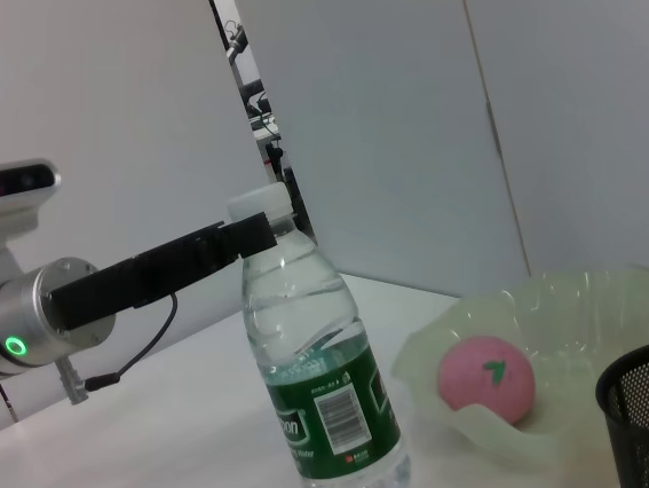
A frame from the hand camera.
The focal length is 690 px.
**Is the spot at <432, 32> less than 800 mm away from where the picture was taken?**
yes

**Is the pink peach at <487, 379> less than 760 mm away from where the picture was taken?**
yes

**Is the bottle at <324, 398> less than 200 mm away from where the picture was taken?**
no

